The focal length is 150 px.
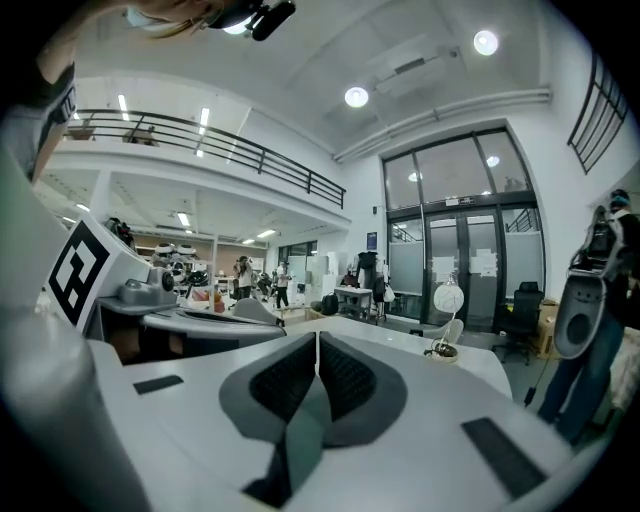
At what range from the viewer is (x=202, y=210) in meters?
3.316

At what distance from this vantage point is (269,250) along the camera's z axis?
5.857 metres

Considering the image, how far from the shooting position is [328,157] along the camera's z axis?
405.6 cm

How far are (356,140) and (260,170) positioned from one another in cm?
323.3

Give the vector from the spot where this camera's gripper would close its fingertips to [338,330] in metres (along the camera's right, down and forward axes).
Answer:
(0.134, 0.402, 0.823)

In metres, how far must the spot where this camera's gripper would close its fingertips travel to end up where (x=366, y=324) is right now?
1.099

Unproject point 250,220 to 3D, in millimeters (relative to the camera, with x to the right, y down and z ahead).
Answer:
(-2047, -1205, 4210)

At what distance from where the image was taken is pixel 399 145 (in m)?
3.085

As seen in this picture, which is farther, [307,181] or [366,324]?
[307,181]

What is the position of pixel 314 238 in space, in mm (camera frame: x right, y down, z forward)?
(-159, -786, 5287)

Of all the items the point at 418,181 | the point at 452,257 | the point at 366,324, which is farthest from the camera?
the point at 418,181

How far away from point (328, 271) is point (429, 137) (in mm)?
4414

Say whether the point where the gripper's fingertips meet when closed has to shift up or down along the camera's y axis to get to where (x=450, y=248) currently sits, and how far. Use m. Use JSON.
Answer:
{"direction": "up", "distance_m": 0.307}

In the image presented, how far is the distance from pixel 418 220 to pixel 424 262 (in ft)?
3.268

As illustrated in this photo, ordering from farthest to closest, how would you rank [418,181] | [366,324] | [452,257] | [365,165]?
[365,165], [418,181], [452,257], [366,324]

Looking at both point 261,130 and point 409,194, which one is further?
point 409,194

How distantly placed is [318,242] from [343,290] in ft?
8.521

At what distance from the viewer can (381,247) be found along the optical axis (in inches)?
135.25

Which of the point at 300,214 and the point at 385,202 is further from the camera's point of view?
the point at 385,202

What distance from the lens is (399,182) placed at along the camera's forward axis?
3462 mm

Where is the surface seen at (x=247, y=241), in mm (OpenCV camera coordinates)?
(-2825, -762, 5616)

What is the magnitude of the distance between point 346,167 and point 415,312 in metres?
4.621

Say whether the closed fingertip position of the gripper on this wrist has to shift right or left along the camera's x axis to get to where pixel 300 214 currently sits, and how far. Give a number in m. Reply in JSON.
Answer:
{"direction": "left", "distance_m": 0.391}

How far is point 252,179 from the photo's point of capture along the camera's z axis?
2.284m

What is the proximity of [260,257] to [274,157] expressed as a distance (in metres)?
3.902

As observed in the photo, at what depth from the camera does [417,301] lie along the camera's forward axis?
9.781ft

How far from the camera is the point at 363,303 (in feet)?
9.419
